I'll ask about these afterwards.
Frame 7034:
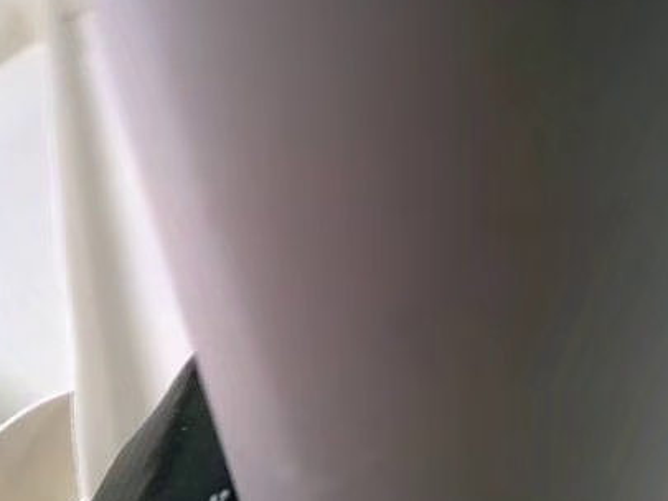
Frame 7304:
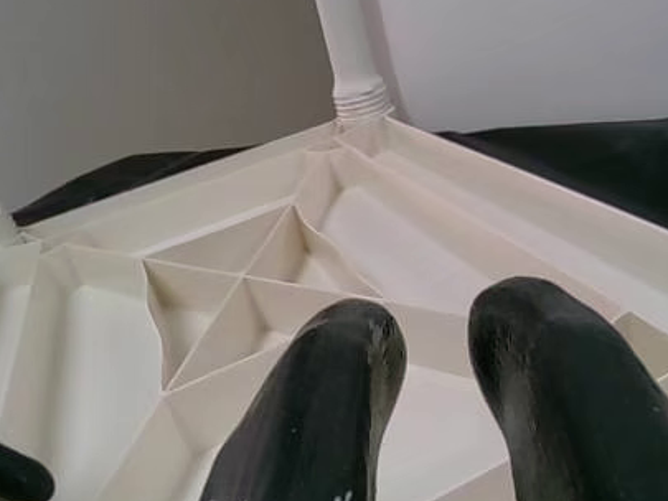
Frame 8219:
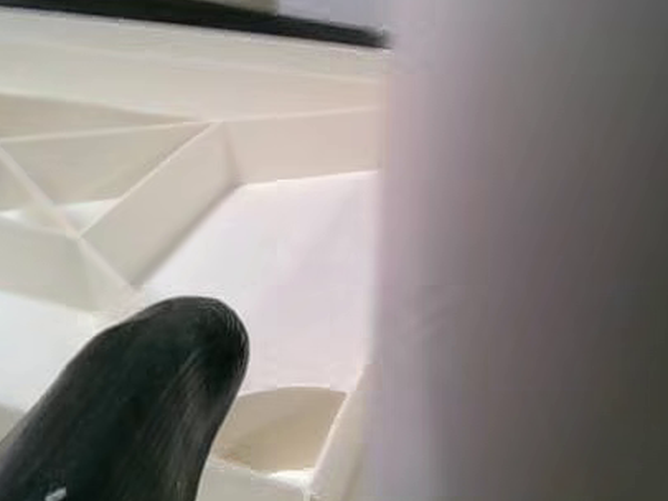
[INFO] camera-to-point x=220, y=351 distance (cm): 9.5
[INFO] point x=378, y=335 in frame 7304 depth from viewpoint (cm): 8.4
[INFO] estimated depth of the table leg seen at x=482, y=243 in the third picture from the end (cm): 5.0
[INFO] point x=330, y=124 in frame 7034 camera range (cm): 4.9
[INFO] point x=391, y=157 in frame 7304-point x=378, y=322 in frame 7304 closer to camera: point x=378, y=322 in frame 7304
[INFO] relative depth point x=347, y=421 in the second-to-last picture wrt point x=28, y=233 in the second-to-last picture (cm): -46.8
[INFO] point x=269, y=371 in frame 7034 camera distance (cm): 6.2
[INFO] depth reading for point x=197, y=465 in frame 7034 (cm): 6.4
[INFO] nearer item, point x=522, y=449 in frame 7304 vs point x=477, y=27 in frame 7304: point x=522, y=449 in frame 7304
